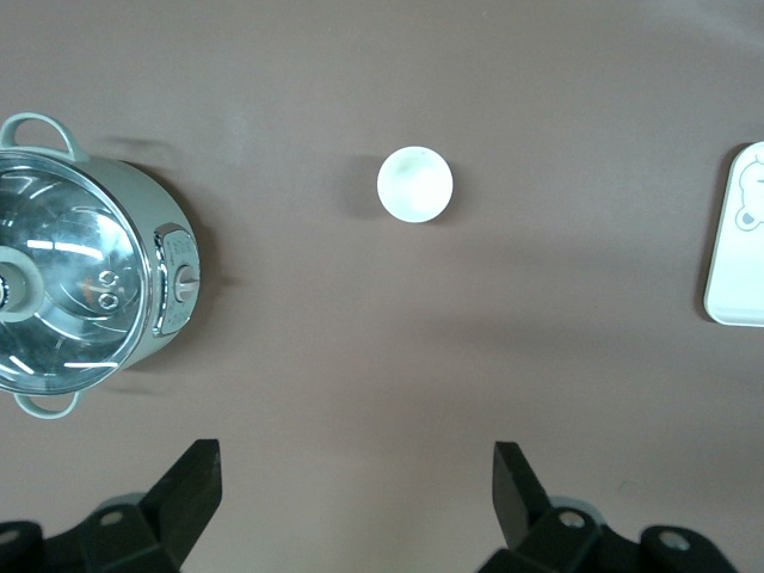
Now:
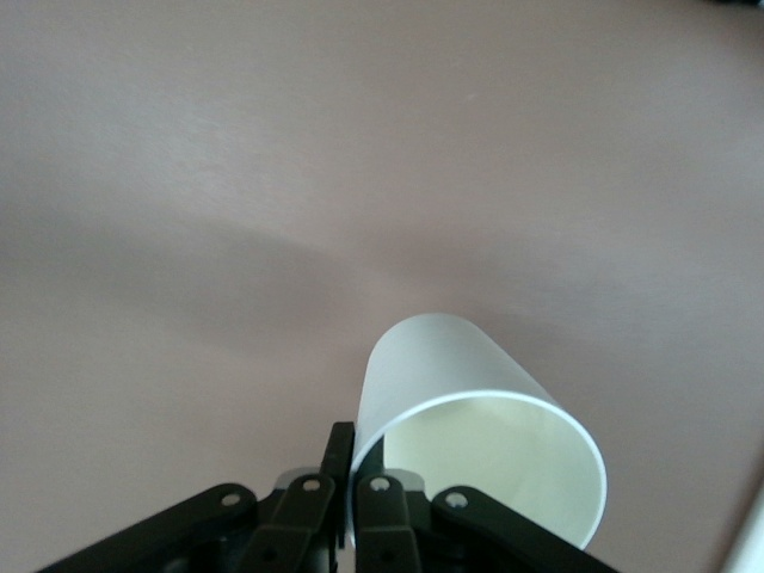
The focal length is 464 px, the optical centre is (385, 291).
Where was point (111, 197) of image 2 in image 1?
[304, 121]
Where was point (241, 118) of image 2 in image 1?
[364, 60]
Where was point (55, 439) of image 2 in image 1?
[299, 266]
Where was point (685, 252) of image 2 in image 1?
[635, 70]
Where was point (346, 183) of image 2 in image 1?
[427, 81]
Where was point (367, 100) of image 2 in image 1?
[428, 31]
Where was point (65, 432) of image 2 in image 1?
[303, 261]
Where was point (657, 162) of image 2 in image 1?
[603, 20]
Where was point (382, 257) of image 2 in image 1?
[455, 118]
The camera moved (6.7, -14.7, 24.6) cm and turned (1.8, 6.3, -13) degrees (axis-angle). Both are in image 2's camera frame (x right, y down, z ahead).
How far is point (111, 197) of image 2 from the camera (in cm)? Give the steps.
Same point in image 1: (304, 121)
Lens distortion: small
Without the rotation = (304, 121) rotated by (-1.8, -6.3, 13) degrees = (291, 114)
Disparity in x = 291 - 111 = 180 px
Pixels from centre = 291 - 385 = -94 px
Depth = (focal length × move right - pixels from centre × move ahead) / disparity = (464 × 6.7 - (-94) × 24.6) / 180 = (3108.8 - (-2312.4)) / 180 = 5421.2 / 180 = 30.1 cm
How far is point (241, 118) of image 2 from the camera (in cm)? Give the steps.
Same point in image 1: (364, 60)
Lens distortion: small
Without the rotation = (364, 60) rotated by (-1.8, -6.3, 13) degrees = (364, 72)
Disparity in x = 364 - 241 = 123 px
Pixels from centre = 364 - 385 = -21 px
Depth = (focal length × move right - pixels from centre × move ahead) / disparity = (464 × 6.7 - (-21) × 24.6) / 123 = (3108.8 - (-516.6)) / 123 = 3625.4 / 123 = 29.5 cm
